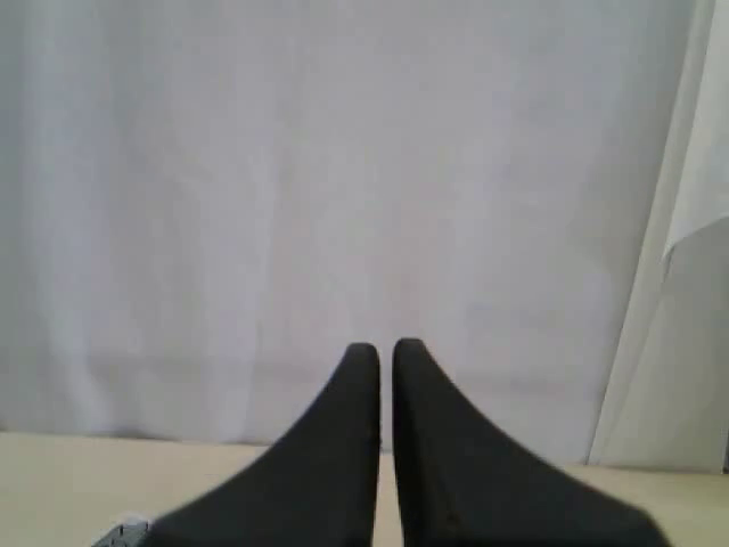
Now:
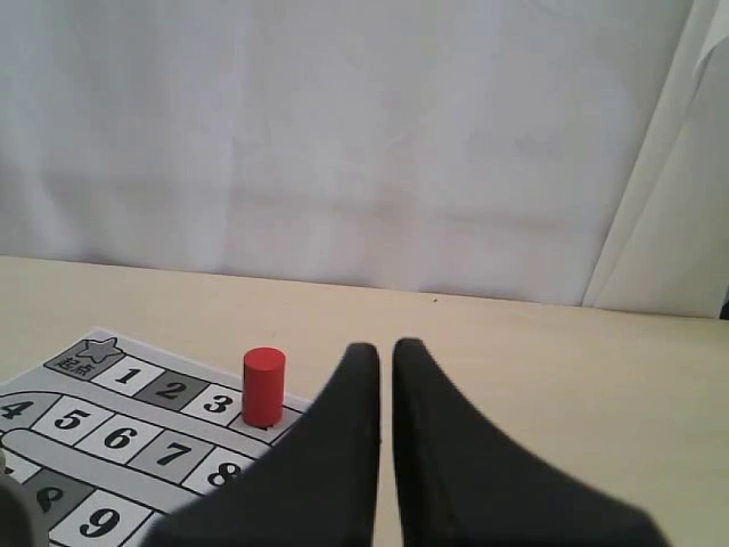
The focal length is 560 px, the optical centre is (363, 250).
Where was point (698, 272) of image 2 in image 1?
[695, 431]
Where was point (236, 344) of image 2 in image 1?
hidden
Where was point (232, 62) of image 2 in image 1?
[256, 258]
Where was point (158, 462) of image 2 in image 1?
out of view
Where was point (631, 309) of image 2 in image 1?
[636, 467]
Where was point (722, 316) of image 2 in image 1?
[724, 471]
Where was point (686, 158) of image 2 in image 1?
[666, 328]
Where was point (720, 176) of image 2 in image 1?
[700, 342]
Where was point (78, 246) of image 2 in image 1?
[112, 422]
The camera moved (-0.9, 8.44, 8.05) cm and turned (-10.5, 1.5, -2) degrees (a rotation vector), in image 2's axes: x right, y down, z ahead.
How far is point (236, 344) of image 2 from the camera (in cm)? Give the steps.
Match in image 1: hidden, so can't triangulate
Estimated depth ≈ 57.4 cm
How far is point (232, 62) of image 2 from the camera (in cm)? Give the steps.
Match in image 1: (256, 258)
Lens distortion: small
With the camera's turn undone = (256, 258) rotated by (10.5, -1.5, 2) degrees = (241, 150)
Shift in y = 150 - 62 = 88 px
Pixels from centre = 150 - 250 = -100 px
Depth = (focal length · move down - pixels from centre · move ahead) / shift = (560 · 8.44 - (-100) · 8.05) / 88 = (4726.4 - (-805)) / 88 = 5531.4 / 88 = 62.9 cm
